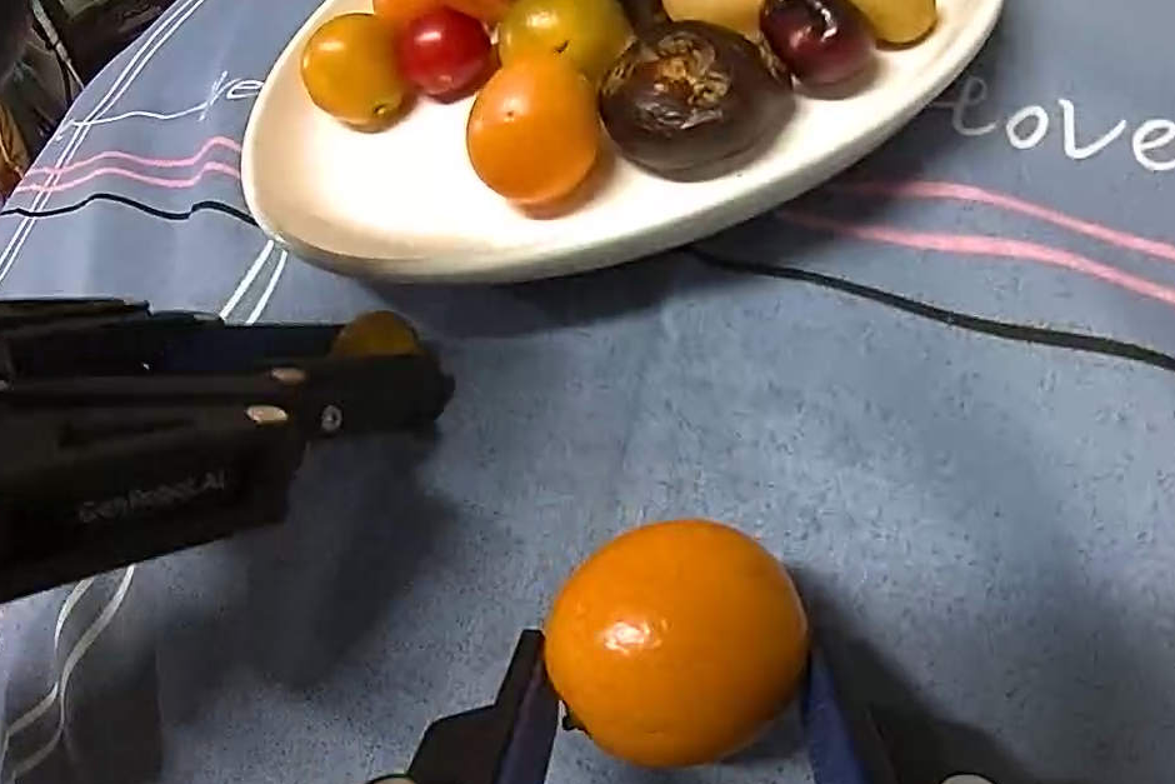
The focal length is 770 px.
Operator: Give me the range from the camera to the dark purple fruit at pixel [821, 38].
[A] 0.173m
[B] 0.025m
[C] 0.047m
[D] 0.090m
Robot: [A] 0.173m
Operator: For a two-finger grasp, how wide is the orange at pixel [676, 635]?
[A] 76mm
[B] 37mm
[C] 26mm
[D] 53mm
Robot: [B] 37mm
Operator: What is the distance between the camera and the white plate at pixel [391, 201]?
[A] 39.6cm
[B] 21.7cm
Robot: [B] 21.7cm
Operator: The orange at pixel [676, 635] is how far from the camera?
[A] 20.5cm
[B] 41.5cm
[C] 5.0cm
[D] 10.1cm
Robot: [D] 10.1cm
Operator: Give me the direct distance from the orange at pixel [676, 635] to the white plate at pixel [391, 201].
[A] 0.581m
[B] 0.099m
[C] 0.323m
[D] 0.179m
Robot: [D] 0.179m
